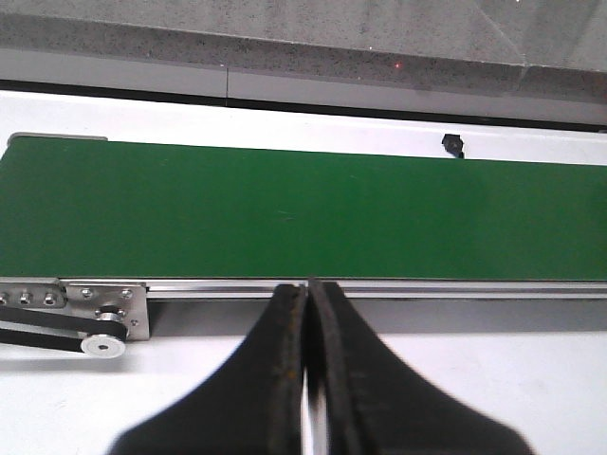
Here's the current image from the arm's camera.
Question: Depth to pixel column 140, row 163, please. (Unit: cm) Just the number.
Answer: 39.5

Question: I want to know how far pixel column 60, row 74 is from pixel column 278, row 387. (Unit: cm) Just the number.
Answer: 59.9

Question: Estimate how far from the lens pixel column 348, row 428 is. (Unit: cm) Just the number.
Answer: 6.3

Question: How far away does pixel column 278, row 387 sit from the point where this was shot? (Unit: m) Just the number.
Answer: 0.070

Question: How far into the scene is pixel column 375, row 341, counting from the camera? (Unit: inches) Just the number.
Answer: 3.4

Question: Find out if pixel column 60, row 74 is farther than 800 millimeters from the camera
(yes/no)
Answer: no

